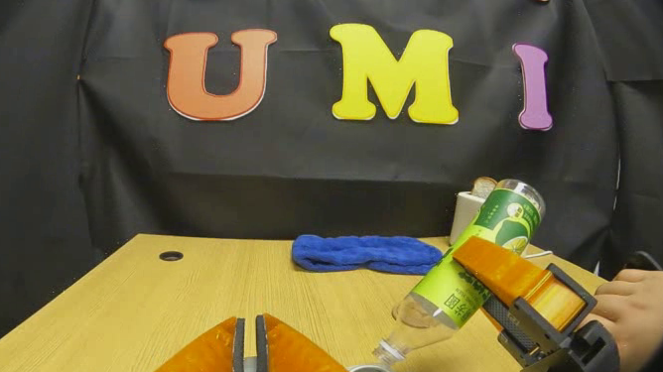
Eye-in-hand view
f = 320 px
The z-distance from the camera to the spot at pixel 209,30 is 74.2 cm.
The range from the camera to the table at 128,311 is 35.5 cm.
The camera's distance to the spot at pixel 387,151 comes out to 77.7 cm.
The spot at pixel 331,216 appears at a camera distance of 78.2 cm.
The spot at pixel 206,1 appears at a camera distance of 73.8 cm.
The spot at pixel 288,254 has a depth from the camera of 68.4 cm.
